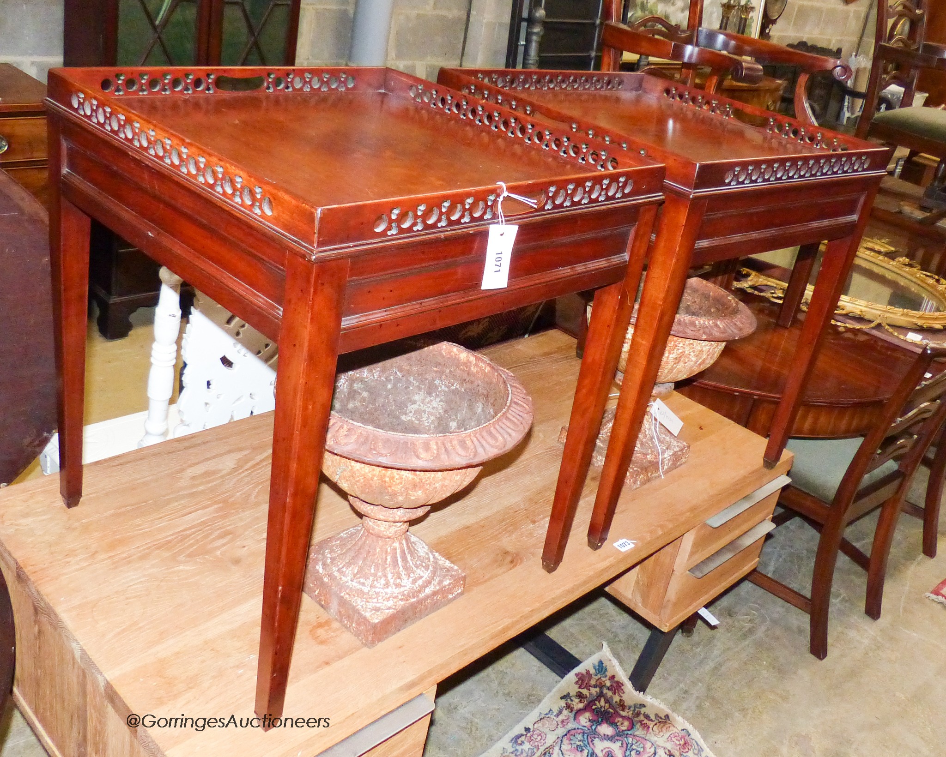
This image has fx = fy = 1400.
[request] What's the length of the vector from the table top at pixel (347, 148) to the urn pedestal foot at pixel (379, 579)? A rough figure will do.
[reply] 0.6 metres.
[request] How far does the auction tag at pixel (499, 255) lie from the point of view of this shot? A rough figure will do.
[reply] 1.8 metres.
[request] Could you estimate how far the weathered stone urn at pixel (404, 475) is from the camera? A rough figure will do.
[reply] 1.9 metres.
[request] What's the distance to the urn pedestal foot at pixel (379, 579) from the camera position? A rough figure will do.
[reply] 2.1 metres.
